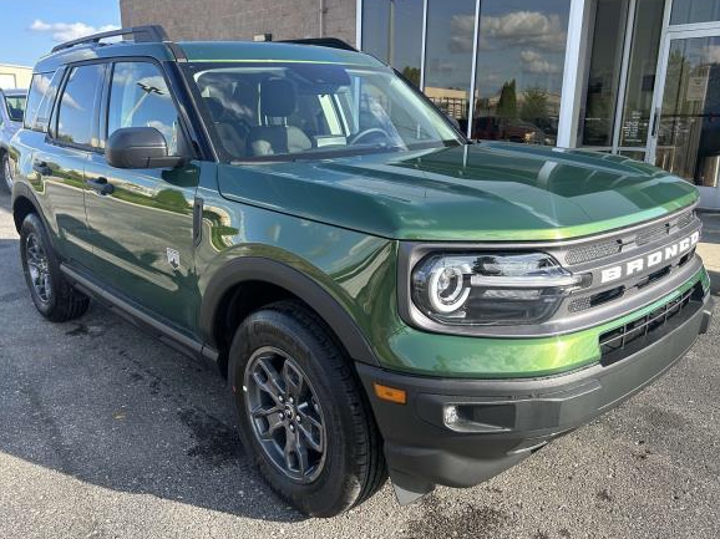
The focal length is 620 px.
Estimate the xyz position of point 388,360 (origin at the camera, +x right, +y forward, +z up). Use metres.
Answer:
(0.09, 2.00, -0.30)

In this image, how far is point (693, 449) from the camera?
9.99 ft

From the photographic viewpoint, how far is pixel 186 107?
2.91m

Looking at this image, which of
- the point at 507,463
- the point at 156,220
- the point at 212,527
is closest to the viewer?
the point at 507,463

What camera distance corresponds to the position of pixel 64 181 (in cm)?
409

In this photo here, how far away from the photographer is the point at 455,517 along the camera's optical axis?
101 inches

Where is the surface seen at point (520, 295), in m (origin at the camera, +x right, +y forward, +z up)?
(0.51, 1.98, -0.08)

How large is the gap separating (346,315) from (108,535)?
1367 millimetres

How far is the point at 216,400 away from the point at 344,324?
176 centimetres

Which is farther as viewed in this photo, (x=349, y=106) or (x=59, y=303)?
(x=59, y=303)

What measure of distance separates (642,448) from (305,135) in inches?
89.5

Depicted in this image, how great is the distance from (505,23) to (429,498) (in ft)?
29.4

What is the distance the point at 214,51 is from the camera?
3205mm

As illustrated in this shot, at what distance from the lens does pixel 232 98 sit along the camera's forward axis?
304 cm

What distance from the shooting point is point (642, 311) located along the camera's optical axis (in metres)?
2.30

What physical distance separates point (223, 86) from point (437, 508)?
222 cm

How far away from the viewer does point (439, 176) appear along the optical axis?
8.16 feet

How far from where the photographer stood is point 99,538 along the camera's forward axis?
2446 mm

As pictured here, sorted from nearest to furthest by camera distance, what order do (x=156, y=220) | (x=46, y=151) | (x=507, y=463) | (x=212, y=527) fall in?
1. (x=507, y=463)
2. (x=212, y=527)
3. (x=156, y=220)
4. (x=46, y=151)

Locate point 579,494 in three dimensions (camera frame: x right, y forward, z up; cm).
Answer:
(96, 271, -98)

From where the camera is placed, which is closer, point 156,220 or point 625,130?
point 156,220

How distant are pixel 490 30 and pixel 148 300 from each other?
8.52 metres

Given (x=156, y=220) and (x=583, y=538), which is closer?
(x=583, y=538)
